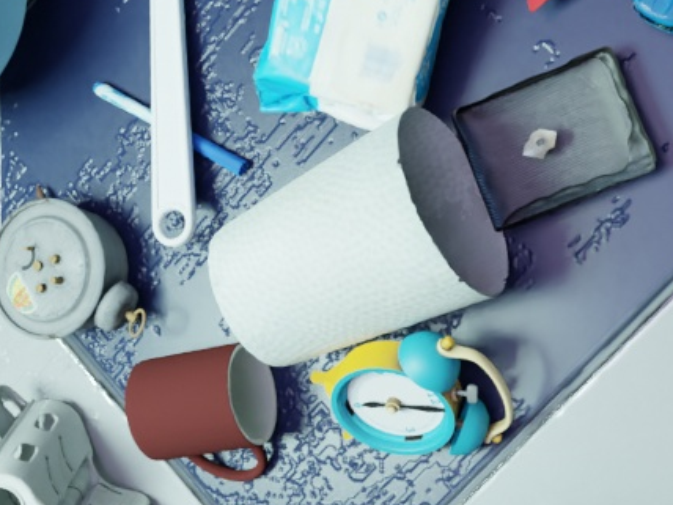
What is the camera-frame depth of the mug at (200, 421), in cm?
102.1
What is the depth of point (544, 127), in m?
0.93
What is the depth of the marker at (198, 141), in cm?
106.4
